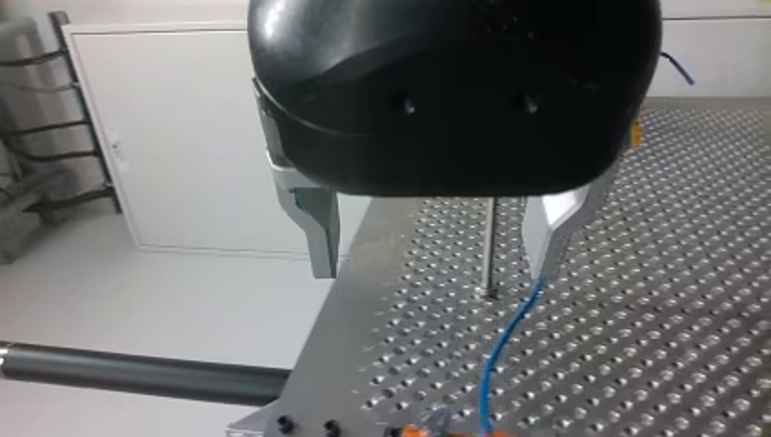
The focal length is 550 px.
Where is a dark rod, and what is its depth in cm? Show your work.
Location: (142, 376)
Edge pixels: (141, 393), (144, 357)
Span in the image = sqrt((144 - 141)^2 + (393 - 357)^2) = 36 px
Actual span ≈ 2.8 cm
Depth = focal length * actual span / span in the image = 550 * 2.8 / 36 = 42.8 cm
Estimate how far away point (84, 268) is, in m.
1.76
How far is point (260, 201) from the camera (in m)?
1.65
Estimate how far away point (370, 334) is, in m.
0.42
